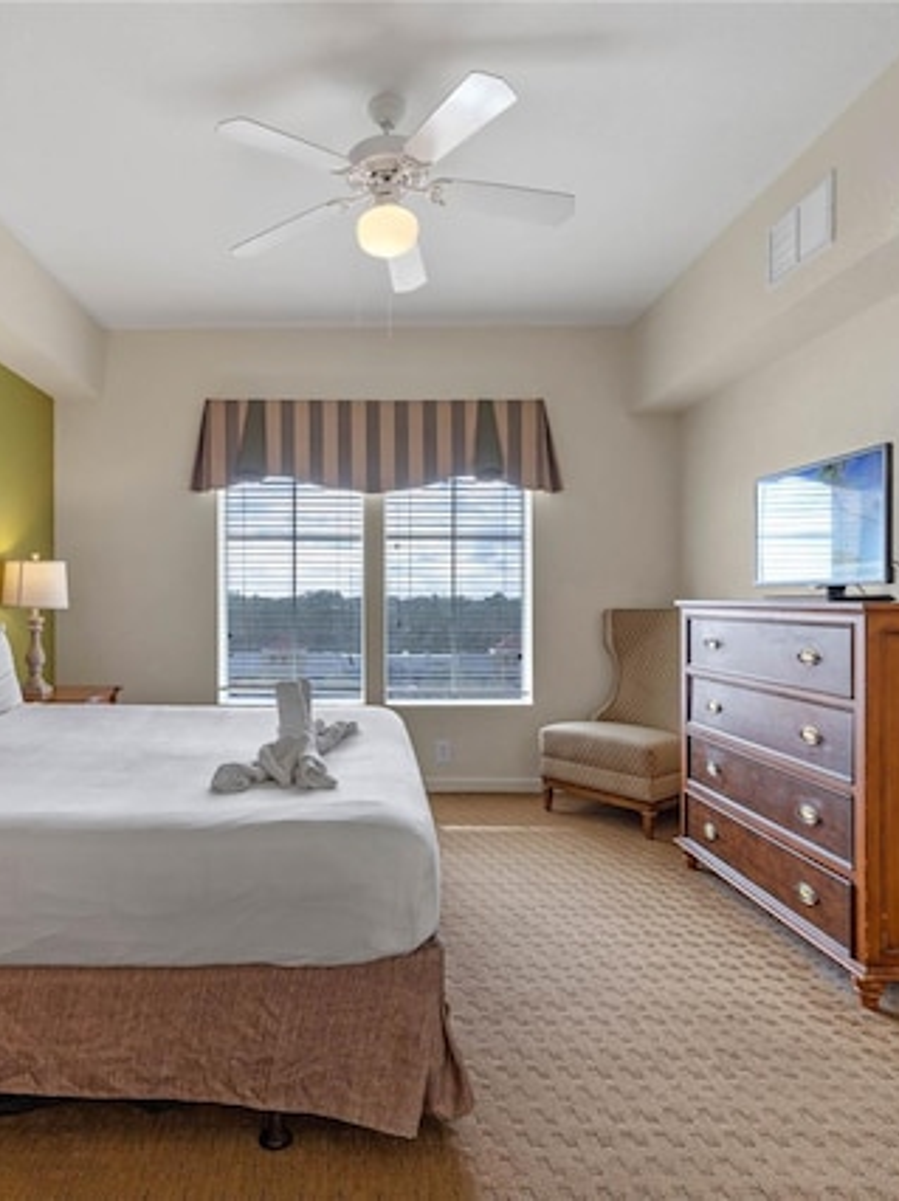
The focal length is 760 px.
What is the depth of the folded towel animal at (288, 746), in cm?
200.2
